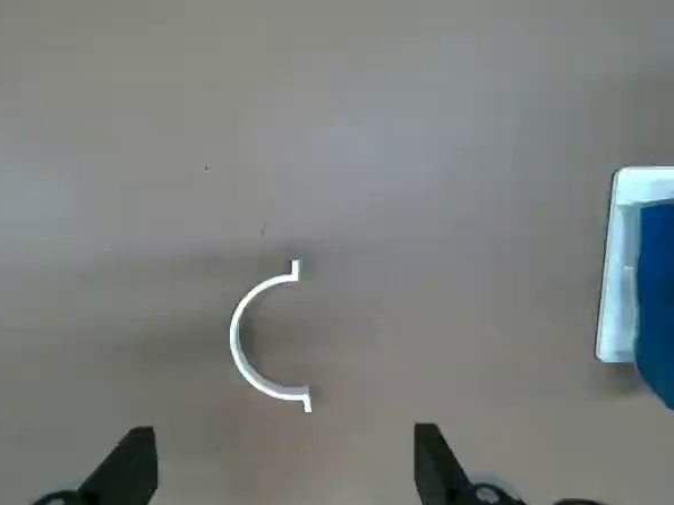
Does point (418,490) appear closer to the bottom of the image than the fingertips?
yes
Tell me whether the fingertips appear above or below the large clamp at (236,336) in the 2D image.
below
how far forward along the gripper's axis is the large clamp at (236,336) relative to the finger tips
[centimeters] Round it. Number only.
39
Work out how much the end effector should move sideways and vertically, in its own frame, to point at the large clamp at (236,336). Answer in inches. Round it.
4 to the left; 3 down
